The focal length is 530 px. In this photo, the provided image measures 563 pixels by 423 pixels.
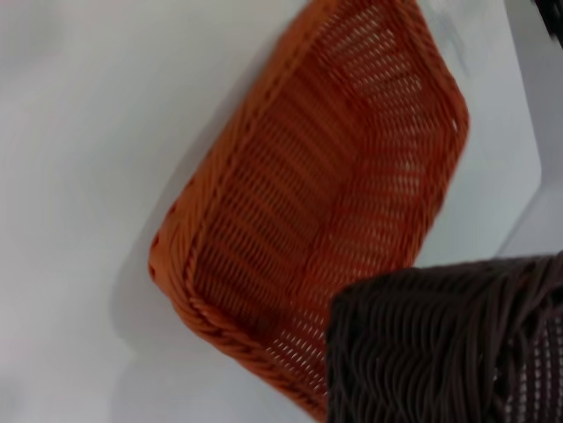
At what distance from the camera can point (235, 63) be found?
0.408m

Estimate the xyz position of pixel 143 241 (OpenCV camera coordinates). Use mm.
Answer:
(-98, 20, 365)

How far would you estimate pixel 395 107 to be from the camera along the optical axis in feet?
1.578

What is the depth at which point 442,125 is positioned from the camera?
0.469 m

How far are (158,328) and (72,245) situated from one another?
86mm

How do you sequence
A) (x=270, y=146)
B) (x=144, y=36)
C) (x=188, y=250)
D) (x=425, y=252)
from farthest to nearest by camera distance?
(x=425, y=252) → (x=270, y=146) → (x=144, y=36) → (x=188, y=250)

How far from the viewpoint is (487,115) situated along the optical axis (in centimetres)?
67.1

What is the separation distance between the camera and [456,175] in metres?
0.631

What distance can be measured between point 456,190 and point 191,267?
1.418 ft

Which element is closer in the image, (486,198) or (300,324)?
(300,324)

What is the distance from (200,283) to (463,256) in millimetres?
387

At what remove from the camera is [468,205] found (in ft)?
2.148

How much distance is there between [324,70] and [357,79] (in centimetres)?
3.2

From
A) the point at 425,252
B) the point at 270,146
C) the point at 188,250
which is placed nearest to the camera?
the point at 188,250

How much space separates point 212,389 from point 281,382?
10.0cm

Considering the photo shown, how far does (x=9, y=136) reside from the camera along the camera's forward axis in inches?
12.02

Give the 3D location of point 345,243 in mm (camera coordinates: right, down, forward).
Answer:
(51, 27, 468)

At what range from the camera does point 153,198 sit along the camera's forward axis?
36.8cm

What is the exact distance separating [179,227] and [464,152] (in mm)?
449

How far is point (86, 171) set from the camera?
33.6 cm

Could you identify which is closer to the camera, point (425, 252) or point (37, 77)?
point (37, 77)

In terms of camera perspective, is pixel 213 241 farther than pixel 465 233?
No

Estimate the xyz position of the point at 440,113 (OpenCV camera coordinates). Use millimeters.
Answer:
(133, -87, 466)
